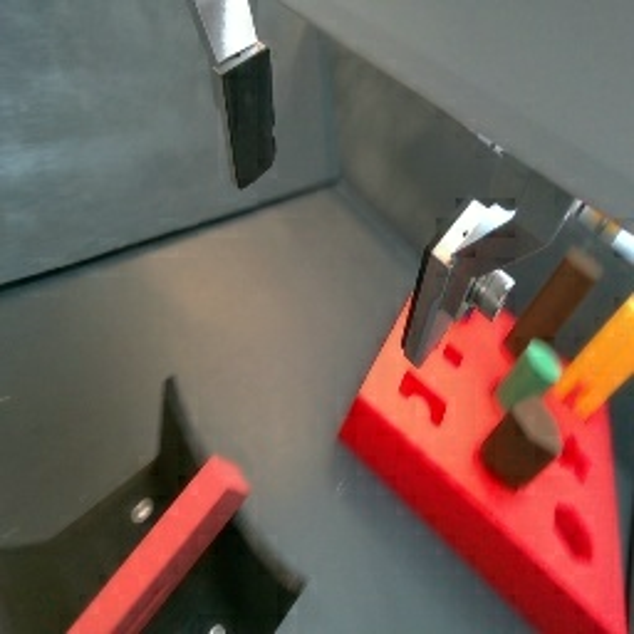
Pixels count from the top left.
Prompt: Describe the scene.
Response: A gripper with two dark-tipped metal fingers hangs over a grey surface enclosed by grey walls. On the right is a red board with shaped holes, holding brown, green and yellow-orange pegs. At the lower left, a long red bar rests on a dark holder with visible screws.

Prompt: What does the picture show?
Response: It shows a gripper's view of a red shape-sorting board with colored pegs and a red bar in a dark holder on a grey surface.

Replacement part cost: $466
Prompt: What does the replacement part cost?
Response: The replacement part costs $466.

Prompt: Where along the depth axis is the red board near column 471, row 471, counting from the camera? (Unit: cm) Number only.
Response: 30.9

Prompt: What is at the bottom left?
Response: A red bar on a dark holder

